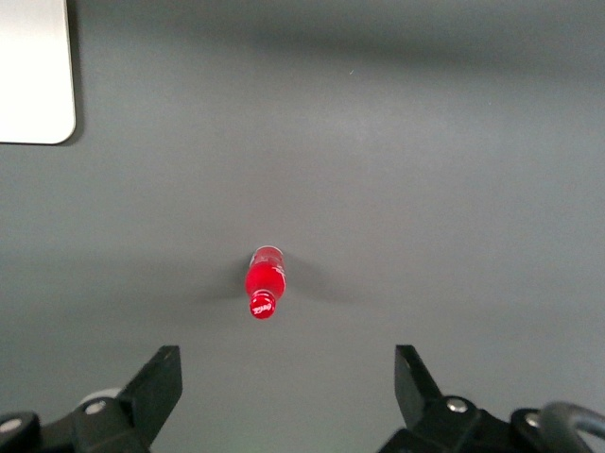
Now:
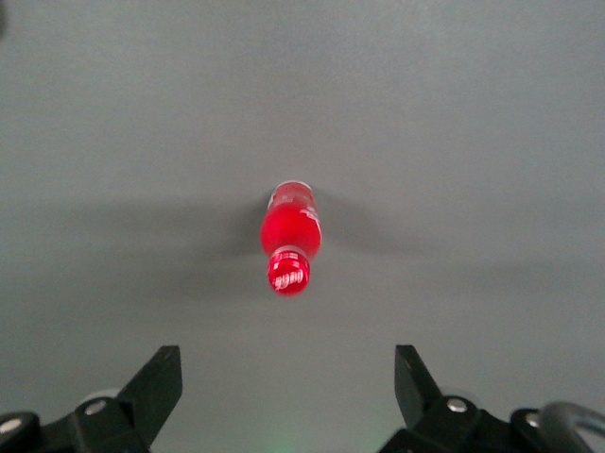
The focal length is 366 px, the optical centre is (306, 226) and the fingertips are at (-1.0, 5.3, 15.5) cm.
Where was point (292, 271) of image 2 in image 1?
[264, 304]
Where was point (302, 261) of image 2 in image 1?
[271, 299]
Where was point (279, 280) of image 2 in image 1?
[256, 308]
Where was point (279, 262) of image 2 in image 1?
[257, 298]
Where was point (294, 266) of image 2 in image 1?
[266, 300]
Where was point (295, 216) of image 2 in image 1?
[269, 270]
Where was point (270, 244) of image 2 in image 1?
[251, 288]
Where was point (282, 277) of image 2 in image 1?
[258, 307]
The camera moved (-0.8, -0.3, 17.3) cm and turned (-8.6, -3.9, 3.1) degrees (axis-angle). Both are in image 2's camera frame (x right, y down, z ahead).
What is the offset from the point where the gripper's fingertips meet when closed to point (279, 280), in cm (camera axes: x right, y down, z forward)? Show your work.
In image 1: (256, 308)
Lens distortion: small
Without the rotation = (256, 308) rotated by (8.6, 3.9, -3.1) degrees = (285, 253)
Shift in y = 253 - 280 = -27 px
Pixels from centre = 253 - 226 = 27 px
Depth = (focal length · move down - pixels from centre · move ahead) / shift = (366 · (-0.3) - 27 · 17.3) / (-27) = (-109.8 - 467.1) / (-27) = -576.9 / (-27) = 21.4 cm
Right of the camera = (x - centre x) · depth / focal length = (279 - 306) · 21.4 / 366 = -1.6 cm
Down from the camera = (y - centre y) · depth / focal length = (280 - 226) · 21.4 / 366 = 3.2 cm
Offset = (right, down, depth) - fingertips = (-1.6, 3.2, 21.4) - (-1.0, 5.3, 15.5) = (-0.6, -2.1, 5.9) cm
Would closing now pinch that exact spot? no
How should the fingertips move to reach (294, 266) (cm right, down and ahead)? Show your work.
In image 1: (266, 300)
Lens distortion: small
Without the rotation = (266, 300) rotated by (8.6, 3.9, -3.1) degrees = (294, 245)
Shift in y = 245 - 266 = -21 px
Pixels from centre = 245 - 226 = 19 px
Depth = (focal length · move down - pixels from centre · move ahead) / shift = (366 · (-0.3) - 19 · 17.3) / (-21) = (-109.8 - 328.7) / (-21) = -438.5 / (-21) = 20.9 cm
Right of the camera = (x - centre x) · depth / focal length = (294 - 306) · 20.9 / 366 = -0.7 cm
Down from the camera = (y - centre y) · depth / focal length = (266 - 226) · 20.9 / 366 = 2.3 cm
Offset = (right, down, depth) - fingertips = (-0.7, 2.3, 20.9) - (-1.0, 5.3, 15.5) = (0.3, -3.0, 5.4) cm
Would closing now pinch that exact spot? no
